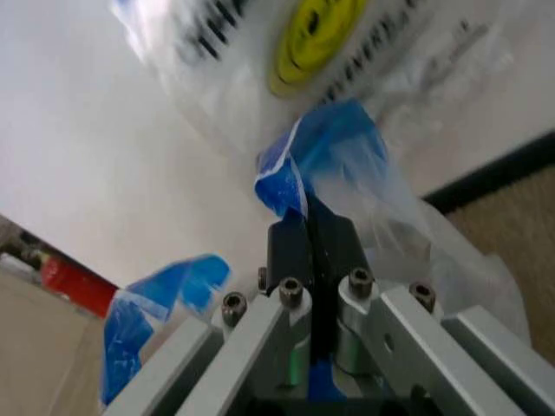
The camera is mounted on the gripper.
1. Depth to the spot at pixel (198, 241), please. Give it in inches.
25.2 inches
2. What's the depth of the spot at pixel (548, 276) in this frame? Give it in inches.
14.5 inches
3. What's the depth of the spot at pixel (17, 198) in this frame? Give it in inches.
25.1 inches
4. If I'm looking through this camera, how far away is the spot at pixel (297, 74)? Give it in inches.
12.9 inches
